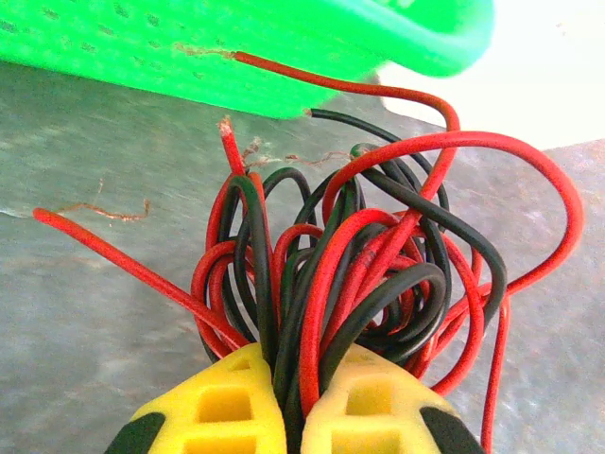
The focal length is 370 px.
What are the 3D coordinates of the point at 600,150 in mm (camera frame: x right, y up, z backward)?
(419, 107, -510)

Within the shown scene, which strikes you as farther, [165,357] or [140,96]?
[140,96]

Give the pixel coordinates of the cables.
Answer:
(369, 274)

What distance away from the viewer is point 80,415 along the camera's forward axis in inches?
4.61

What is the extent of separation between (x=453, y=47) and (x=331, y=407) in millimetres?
117

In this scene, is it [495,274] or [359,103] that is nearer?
[495,274]

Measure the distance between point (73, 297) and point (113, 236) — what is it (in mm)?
25

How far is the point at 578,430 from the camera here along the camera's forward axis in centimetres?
26.2

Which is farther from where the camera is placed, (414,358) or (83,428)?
(83,428)

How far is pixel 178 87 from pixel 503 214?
27.0 cm

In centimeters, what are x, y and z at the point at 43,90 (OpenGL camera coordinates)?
(-9.8, 5.3, -14.2)

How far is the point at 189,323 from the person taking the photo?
144mm

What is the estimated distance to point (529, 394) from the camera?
246mm

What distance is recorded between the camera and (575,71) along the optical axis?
182mm

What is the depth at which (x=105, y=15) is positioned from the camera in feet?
0.348

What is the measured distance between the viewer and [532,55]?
0.553 ft

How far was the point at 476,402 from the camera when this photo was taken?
0.217 meters

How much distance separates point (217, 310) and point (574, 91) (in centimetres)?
22.7
